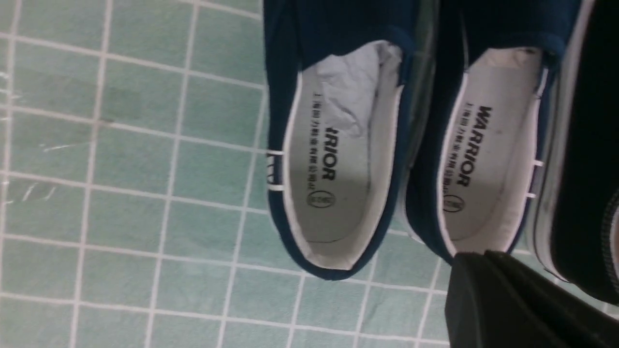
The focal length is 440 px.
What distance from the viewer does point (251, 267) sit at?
0.30 m

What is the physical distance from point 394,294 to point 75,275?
217 mm

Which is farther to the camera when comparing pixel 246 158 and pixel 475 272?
pixel 246 158

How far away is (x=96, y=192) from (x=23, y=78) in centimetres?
7.9

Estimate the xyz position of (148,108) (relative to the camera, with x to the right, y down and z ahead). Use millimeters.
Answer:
(-102, -44, 272)

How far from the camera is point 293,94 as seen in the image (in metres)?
0.21

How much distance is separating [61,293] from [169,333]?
75 millimetres

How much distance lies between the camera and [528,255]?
0.32 meters

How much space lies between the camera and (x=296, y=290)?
0.31 m

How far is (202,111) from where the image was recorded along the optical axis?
0.28 m

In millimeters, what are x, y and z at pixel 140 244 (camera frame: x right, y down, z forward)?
(-114, 43, 289)

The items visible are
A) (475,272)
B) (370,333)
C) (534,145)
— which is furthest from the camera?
(370,333)

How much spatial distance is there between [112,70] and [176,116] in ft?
0.15

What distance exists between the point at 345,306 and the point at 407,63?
179 millimetres

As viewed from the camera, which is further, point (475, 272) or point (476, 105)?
point (476, 105)

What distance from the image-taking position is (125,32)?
26.2 cm

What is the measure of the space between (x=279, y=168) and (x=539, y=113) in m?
0.15

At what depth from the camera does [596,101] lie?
0.27 m

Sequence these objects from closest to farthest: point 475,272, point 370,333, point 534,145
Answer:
1. point 475,272
2. point 534,145
3. point 370,333

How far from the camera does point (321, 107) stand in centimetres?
25.8

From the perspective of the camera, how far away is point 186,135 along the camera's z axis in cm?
27.8

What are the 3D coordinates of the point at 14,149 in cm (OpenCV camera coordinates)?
(-18.2, -1.9, 26.8)
